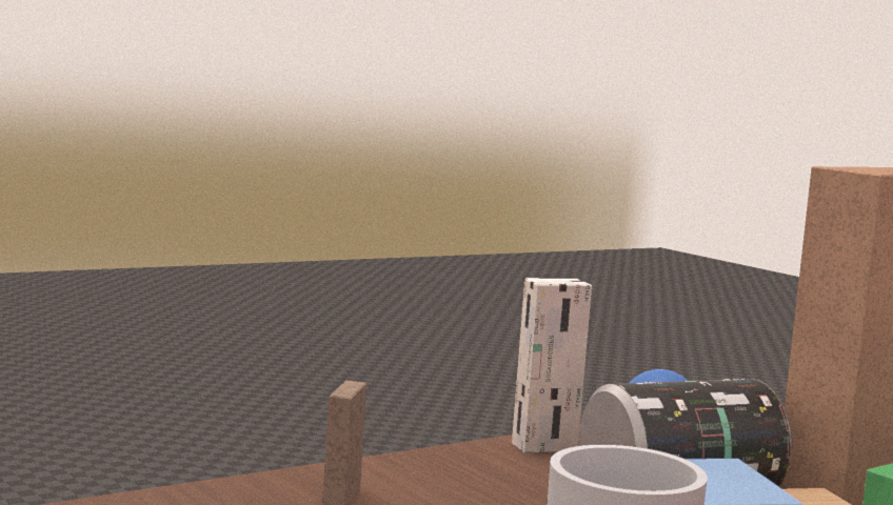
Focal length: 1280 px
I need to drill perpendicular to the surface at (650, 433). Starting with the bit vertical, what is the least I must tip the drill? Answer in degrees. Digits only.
62
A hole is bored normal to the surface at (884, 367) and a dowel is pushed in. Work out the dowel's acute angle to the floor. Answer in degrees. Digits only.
0
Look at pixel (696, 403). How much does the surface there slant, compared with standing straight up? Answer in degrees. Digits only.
56
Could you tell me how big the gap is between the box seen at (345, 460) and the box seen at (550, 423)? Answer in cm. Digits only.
14.1
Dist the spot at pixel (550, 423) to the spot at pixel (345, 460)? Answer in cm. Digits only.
18.8
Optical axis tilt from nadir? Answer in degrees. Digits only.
82
